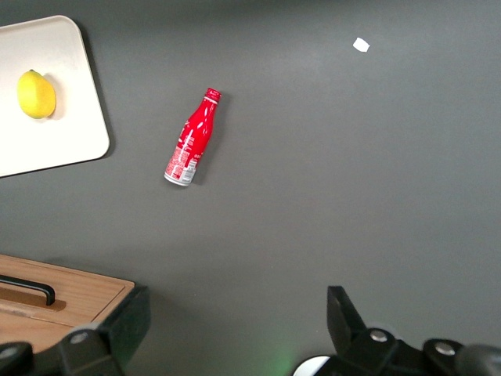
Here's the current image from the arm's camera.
Q1. Does the hand have to go higher or lower in its camera image to point at the bottle seen at (197, 131)? Reply in plain English.
A1. Go up to aim at the bottle seen at (197, 131).

Q2. Forward gap along the approach axis between gripper tips and the bottle seen at (197, 131)? Reply in plain English.
A2. 406 mm along the approach axis.

Q3. Do you need to move left to be aligned with the bottle seen at (197, 131)?
A3. yes

